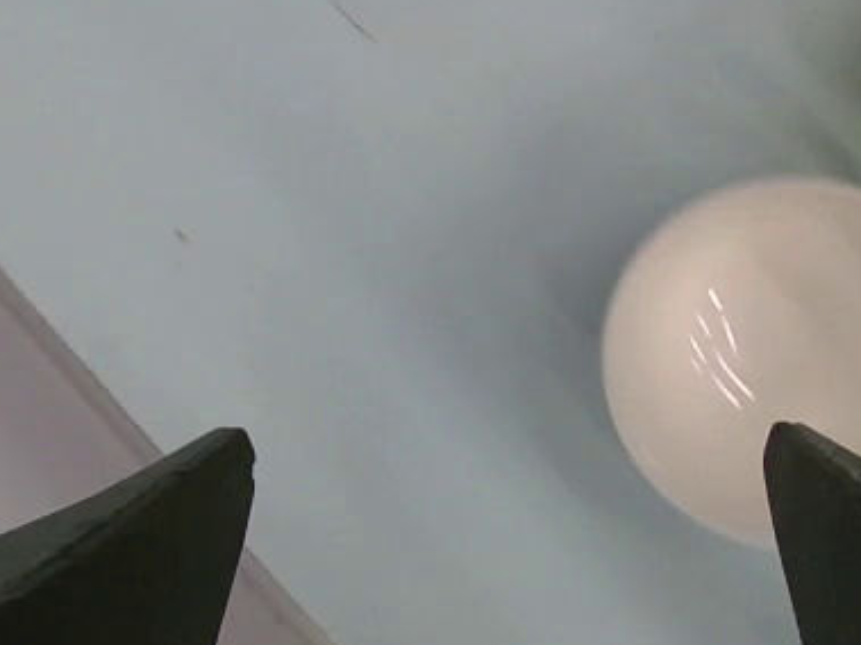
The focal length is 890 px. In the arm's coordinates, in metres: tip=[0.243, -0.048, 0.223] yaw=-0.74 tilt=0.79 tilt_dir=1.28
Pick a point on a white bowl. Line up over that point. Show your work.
White bowl: at (789, 298)
Where the gripper would land: (733, 290)
Offset right in the image ≈ 0.021 m
Offset up in the image ≈ -0.002 m
Image right, in the arm's axes = (cos(yaw), sin(yaw)) = (cos(-0.74), sin(-0.74)) = (0.738, -0.674)
Image up, in the arm's axes = (-sin(yaw), cos(yaw)) = (0.674, 0.738)
Move = offset right × image right + offset up × image up = 0.021 × (0.738, -0.674) + (-0.002) × (0.674, 0.738) = (0.014, -0.016) m
New position = tip + move = (0.243, -0.048) + (0.014, -0.016) = (0.257, -0.064) m
Length of the move = √(0.014² + (-0.016)²) = 0.021 m
Lined up before the move (within 0.02 m)? 0.021 ≥ 0.02, so no
